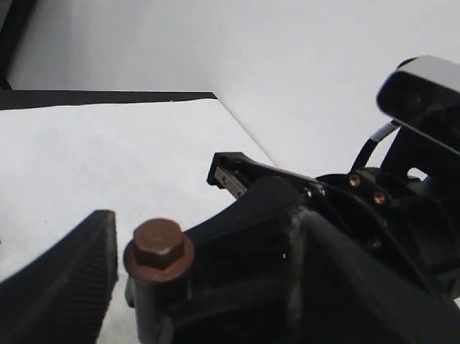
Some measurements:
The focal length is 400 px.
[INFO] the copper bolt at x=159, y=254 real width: 2 cm
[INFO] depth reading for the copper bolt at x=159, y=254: 11 cm
